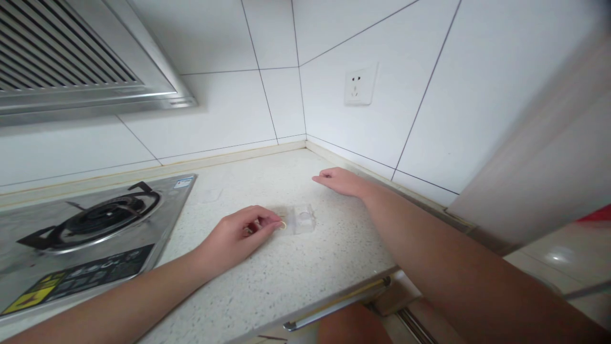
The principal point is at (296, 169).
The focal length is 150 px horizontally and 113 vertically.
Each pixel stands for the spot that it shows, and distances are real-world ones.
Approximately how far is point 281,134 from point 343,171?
15.77 inches

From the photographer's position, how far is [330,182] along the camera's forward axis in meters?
0.33

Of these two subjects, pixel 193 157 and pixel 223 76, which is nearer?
pixel 223 76

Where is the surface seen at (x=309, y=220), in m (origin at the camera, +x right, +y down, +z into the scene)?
(0.026, 0.131, 0.289)

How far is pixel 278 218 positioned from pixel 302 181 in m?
0.20

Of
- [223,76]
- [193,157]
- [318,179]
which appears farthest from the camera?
[193,157]

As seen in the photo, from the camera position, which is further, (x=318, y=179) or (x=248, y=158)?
(x=248, y=158)

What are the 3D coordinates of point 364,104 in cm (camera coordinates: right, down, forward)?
(14.0, -17.6, 30.3)

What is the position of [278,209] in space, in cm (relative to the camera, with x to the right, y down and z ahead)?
(-3.7, 11.6, 32.6)

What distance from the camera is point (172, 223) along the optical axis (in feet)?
1.07

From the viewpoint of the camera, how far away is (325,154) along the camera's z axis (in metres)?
0.54

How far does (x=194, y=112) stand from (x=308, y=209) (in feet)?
1.79

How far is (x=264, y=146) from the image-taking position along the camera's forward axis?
2.109 ft

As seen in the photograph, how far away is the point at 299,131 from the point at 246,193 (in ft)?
1.37

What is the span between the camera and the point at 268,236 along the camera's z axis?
0.22 metres

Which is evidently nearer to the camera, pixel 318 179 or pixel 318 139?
pixel 318 179

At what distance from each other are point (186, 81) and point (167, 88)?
5.7 centimetres

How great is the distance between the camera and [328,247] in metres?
0.24

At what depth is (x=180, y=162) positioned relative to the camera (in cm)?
57.7

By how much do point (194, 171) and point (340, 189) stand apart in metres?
0.55

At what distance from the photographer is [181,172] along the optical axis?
0.57 m

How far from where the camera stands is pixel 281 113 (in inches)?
22.78

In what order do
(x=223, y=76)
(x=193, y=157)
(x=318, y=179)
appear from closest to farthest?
1. (x=318, y=179)
2. (x=223, y=76)
3. (x=193, y=157)
